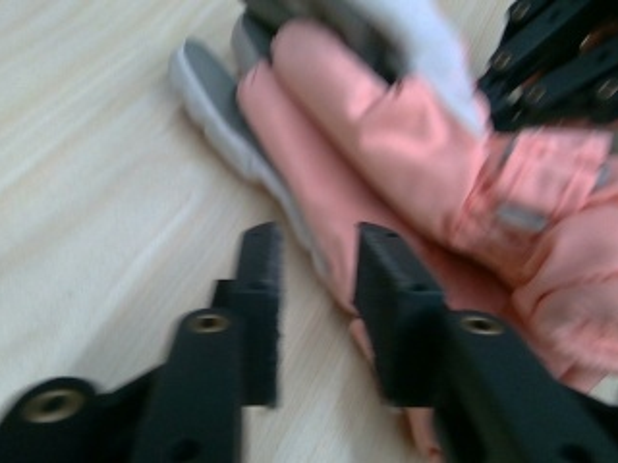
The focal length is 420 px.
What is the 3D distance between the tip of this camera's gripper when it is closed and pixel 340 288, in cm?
5.5

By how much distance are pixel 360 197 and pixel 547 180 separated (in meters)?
0.065

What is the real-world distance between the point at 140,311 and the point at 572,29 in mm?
195

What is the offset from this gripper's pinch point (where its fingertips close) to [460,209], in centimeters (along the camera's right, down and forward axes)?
(5.0, -1.4, 3.6)

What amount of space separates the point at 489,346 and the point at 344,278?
0.096m

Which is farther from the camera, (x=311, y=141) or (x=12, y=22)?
(x=12, y=22)

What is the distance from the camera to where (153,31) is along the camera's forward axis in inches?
8.61

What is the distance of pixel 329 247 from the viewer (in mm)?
164

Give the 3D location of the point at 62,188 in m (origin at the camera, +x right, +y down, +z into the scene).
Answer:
(-0.102, -0.018, 0.165)

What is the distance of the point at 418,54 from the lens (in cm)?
14.2

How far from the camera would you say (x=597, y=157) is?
0.403 ft

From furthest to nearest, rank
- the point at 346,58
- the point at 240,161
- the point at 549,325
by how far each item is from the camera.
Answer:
1. the point at 240,161
2. the point at 346,58
3. the point at 549,325

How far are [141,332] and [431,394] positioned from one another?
0.109m

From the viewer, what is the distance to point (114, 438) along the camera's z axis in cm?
6.0

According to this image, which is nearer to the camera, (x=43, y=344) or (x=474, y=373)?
(x=474, y=373)

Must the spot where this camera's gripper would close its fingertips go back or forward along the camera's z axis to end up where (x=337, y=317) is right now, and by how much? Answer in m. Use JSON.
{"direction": "forward", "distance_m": 0.060}

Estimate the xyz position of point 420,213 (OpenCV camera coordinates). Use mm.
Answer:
(40, -7, 156)

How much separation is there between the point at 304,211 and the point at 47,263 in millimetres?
100

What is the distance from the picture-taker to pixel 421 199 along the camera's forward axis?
0.152 m

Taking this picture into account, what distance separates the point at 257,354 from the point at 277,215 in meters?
0.112

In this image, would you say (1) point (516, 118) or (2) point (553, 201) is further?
(1) point (516, 118)

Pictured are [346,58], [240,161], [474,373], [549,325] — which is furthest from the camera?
[240,161]

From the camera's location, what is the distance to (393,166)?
15.2 cm

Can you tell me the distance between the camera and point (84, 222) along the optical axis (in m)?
0.161

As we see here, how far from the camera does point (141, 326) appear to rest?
0.150 m

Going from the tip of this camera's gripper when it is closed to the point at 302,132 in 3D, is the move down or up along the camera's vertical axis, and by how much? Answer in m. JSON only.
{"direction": "up", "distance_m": 0.047}

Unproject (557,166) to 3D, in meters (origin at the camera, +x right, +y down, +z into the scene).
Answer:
(0.072, -0.019, 0.127)
